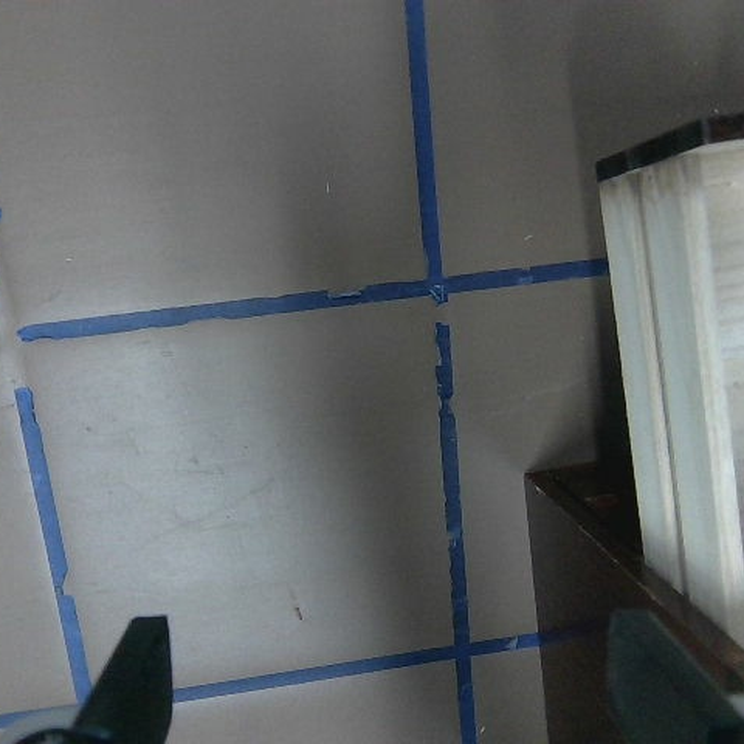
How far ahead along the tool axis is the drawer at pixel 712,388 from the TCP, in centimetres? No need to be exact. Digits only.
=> 11
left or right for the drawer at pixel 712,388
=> right
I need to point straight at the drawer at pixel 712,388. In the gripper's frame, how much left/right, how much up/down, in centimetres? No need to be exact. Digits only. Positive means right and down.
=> 13, -4
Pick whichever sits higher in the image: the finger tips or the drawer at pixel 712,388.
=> the drawer at pixel 712,388
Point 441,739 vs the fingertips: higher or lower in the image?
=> lower
